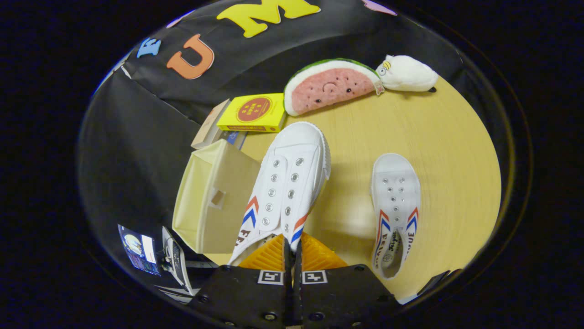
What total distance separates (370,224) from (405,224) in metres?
0.067

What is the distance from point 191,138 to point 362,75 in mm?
1085

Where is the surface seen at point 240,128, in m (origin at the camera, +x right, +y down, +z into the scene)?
(-0.194, -0.160, 0.471)

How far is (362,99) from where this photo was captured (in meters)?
0.360

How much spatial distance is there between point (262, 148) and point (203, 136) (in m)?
0.280

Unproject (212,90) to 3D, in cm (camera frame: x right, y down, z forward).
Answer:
(-47.0, -49.8, 60.9)

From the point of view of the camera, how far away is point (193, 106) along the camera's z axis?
0.703m

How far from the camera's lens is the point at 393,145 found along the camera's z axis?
260mm

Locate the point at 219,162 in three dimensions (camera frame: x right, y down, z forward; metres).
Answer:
(-0.152, -0.013, 0.265)

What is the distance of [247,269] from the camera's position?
0.064 metres

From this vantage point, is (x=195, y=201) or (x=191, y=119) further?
(x=191, y=119)

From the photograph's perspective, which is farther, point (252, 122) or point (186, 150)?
point (186, 150)

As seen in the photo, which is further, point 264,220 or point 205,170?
point 205,170

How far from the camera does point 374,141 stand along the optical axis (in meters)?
0.289

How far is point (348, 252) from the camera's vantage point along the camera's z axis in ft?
0.687

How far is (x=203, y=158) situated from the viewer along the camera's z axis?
389 mm

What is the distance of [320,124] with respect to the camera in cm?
39.2

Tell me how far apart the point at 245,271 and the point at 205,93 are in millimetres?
938

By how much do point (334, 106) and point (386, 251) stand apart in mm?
434

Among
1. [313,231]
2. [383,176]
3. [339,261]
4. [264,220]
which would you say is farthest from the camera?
[313,231]

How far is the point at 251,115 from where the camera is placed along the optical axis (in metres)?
0.460

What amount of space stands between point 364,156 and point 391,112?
0.174 meters

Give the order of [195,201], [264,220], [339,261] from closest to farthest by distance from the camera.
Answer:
1. [339,261]
2. [264,220]
3. [195,201]
